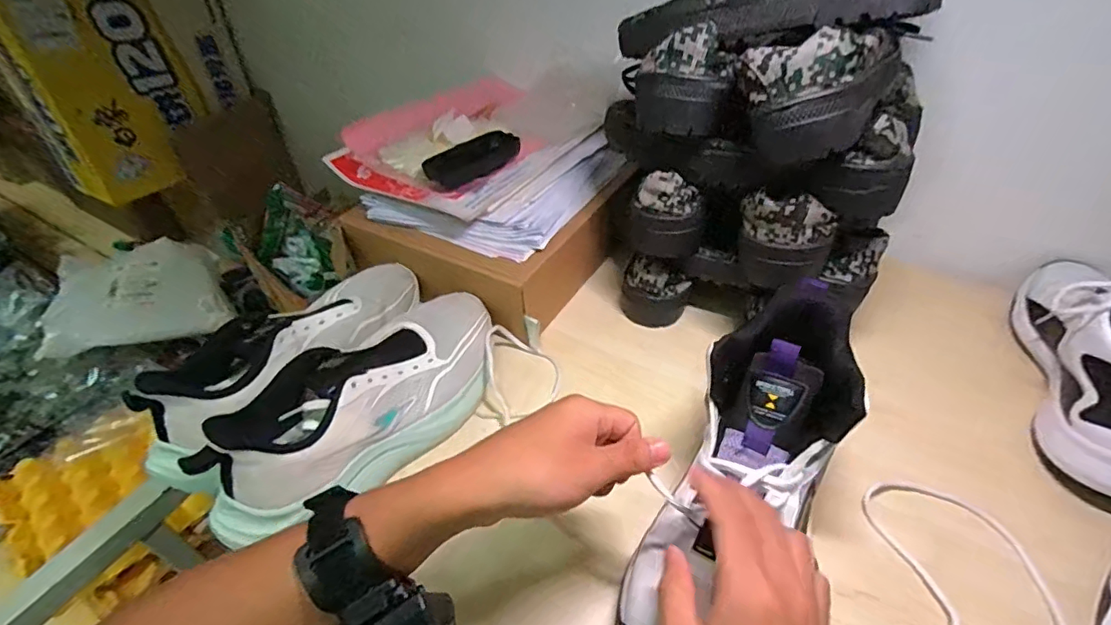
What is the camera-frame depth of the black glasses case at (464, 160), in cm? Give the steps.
Opposite edges: (426, 177), (519, 138)
Physical size across the view ≈ 11.5 cm
Size in the image = √((519 − 426)² + (177 − 138)²) = 101 px
Focal length ≈ 520 px
Depth = focal length × physical size / size in the image = 520 × 11.5 / 101 = 59.2 cm
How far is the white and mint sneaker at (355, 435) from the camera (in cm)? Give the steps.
Opposite edges: (183, 469), (492, 323)
Physical size across the view ≈ 28.8 cm
Size in the image = √((492 − 183)² + (469 − 323)²) = 342 px
Depth = focal length × physical size / size in the image = 520 × 28.8 / 342 = 43.8 cm
